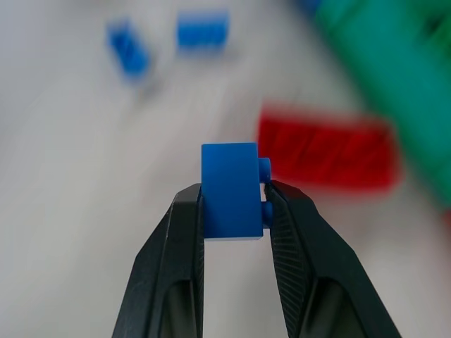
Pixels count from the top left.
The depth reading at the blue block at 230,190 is 4 in.
